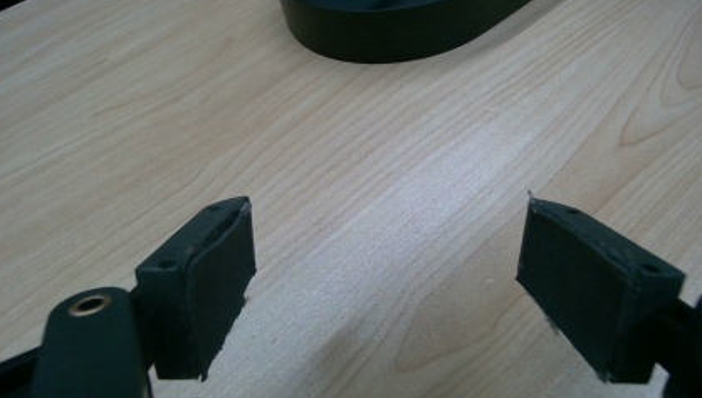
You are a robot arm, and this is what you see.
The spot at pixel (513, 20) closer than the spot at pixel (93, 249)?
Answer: no
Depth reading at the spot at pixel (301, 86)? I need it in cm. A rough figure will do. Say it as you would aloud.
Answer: twenty-one centimetres
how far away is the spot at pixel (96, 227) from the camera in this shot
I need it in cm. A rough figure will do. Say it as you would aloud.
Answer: seventeen centimetres
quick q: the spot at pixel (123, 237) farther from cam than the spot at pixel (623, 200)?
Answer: yes
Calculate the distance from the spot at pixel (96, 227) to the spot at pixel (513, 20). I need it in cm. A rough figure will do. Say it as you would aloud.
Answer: twenty-five centimetres
